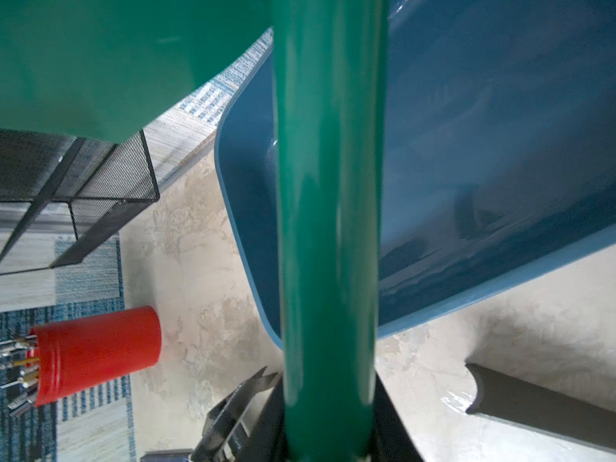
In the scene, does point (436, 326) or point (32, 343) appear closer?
point (436, 326)

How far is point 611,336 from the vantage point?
15.3cm

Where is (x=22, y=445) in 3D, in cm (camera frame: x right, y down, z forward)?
(-50.5, 35.7, 51.9)

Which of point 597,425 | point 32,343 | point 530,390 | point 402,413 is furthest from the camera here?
point 32,343

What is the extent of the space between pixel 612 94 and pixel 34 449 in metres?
0.902

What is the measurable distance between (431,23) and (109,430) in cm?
86.2

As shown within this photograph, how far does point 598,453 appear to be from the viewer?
6.10 inches

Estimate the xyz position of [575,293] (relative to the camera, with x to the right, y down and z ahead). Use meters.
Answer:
(0.181, 0.039, 0.164)

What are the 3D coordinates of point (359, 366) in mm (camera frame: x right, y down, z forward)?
(10, 25, 51)

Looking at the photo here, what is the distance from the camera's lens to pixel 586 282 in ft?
0.528

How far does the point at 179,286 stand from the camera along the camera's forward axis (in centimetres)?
48.5

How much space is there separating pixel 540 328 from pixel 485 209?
87 mm

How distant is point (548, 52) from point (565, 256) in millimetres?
148

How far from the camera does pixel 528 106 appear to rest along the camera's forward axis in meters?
0.180

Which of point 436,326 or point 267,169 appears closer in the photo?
point 436,326

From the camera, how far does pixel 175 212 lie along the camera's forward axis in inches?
19.72

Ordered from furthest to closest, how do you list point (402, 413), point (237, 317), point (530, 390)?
1. point (237, 317)
2. point (402, 413)
3. point (530, 390)

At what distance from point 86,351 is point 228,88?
1.413 ft

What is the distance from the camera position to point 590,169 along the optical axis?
0.516 ft

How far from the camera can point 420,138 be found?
0.746 feet

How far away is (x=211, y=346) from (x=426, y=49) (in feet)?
1.469

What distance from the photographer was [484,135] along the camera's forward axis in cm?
19.7

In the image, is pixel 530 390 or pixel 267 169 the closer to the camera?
pixel 530 390
